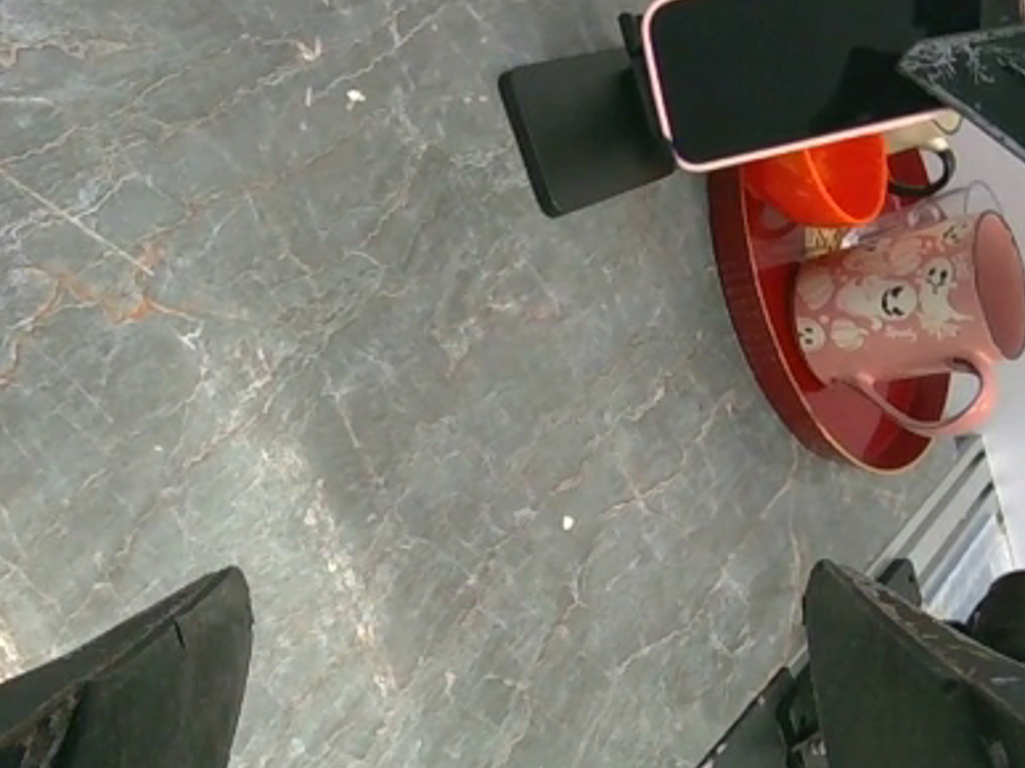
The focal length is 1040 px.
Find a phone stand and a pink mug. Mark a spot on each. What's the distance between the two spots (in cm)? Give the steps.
Phone stand: pixel (591, 144), depth ≈ 51.0 cm
Pink mug: pixel (928, 297), depth ≈ 57.6 cm
Gap across the image ≈ 20.1 cm
Depth gap = 57.6 − 51.0 = 6.6 cm
Straight-line distance = √(gap across the image² + depth gap²) = √(20.1² + 6.6²) = 21.2 cm
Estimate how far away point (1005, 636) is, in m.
0.564
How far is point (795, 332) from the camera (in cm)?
63.5
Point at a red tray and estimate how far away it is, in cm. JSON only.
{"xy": [838, 422], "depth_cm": 67.2}
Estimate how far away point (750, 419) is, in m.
0.602
